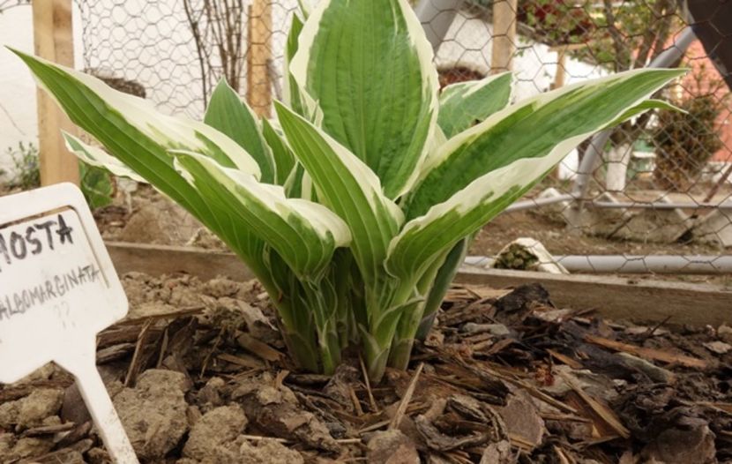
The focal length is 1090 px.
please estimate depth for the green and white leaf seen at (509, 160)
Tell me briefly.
Somewhere near 48.0 cm.
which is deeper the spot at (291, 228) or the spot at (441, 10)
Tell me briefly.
I think the spot at (441, 10).
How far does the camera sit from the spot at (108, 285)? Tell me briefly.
45.1 cm or so.
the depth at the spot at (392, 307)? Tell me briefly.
It's roughly 49.1 cm from the lens.
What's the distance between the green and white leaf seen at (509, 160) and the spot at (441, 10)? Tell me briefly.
They're about 26.6 cm apart.
